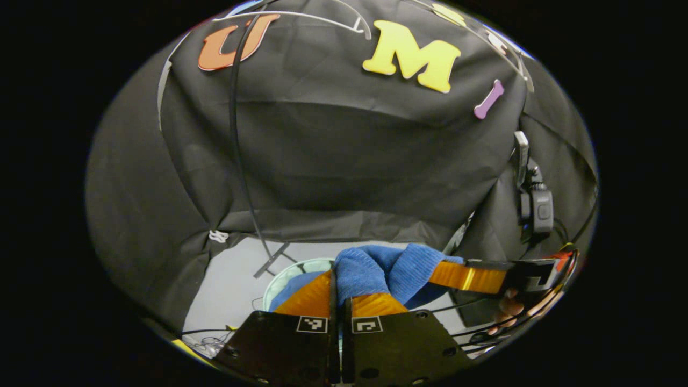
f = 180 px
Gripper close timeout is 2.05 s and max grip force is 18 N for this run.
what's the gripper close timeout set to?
The gripper close timeout is 2.05 s.
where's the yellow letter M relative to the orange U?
The yellow M is to the right of the orange U.
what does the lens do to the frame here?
Fisheye view with black corners
what depth is the pale green hamper at pixel <293, 271> at
A rough figure will do.
About 0.42 m.
How much greater is the camera distance to the surface at <250, 196> than to the spot at pixel <236, 134>? A rough figure will do.
By about 0.35 m.
From where this photo was taken, how far away is the surface at <331, 293>? A rough figure will do.
About 0.10 m from the camera.
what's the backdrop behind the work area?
Dark, wrinkled fabric
